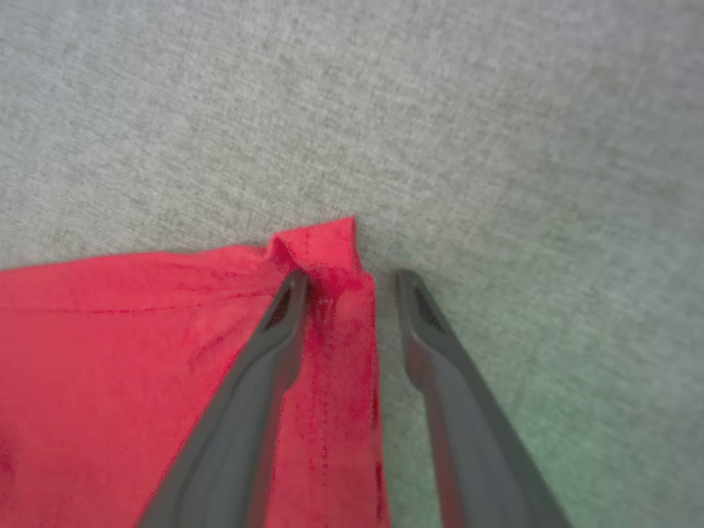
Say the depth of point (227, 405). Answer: 6.7cm from the camera.
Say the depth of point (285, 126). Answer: 9.2cm from the camera.
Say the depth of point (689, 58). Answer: 7.7cm from the camera.
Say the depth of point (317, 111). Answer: 9.1cm from the camera.
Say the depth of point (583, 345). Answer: 8.9cm from the camera.
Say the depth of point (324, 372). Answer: 10.1cm from the camera.
